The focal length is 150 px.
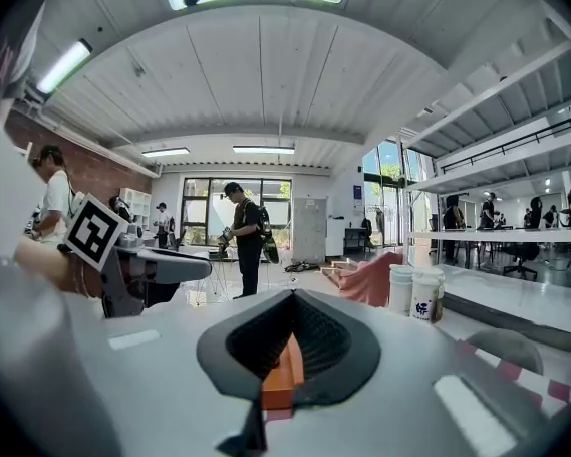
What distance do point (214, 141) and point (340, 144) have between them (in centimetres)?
271.4

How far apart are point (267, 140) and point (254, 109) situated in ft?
2.97

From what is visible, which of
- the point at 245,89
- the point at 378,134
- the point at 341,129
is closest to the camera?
the point at 245,89

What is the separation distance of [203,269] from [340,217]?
13.441ft

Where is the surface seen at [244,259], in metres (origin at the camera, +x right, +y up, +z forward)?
(-0.482, -0.367, 1.741)

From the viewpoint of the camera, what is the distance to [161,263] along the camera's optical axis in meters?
0.14

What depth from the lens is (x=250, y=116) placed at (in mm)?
2026

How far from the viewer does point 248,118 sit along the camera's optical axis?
2074mm

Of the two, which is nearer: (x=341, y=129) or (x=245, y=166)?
(x=341, y=129)

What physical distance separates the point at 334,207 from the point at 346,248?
1.24 meters

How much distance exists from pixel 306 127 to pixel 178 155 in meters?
3.39

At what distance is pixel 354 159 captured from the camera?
113.90 inches

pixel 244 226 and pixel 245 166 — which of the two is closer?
pixel 244 226

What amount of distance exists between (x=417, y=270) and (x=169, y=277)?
1.671 feet

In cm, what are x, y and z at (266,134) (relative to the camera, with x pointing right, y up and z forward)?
(-33.8, 158.9, 226.9)

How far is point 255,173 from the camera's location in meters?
4.11

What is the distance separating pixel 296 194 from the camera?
4.14 metres

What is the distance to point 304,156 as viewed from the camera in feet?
11.42

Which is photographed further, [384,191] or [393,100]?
[384,191]

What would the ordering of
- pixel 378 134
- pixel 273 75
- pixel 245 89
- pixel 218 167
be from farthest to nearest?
pixel 218 167 → pixel 378 134 → pixel 245 89 → pixel 273 75

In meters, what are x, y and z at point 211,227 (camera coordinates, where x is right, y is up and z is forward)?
(-2.195, 0.007, 4.251)

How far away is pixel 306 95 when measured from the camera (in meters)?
1.58

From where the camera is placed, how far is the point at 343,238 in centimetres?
382.3
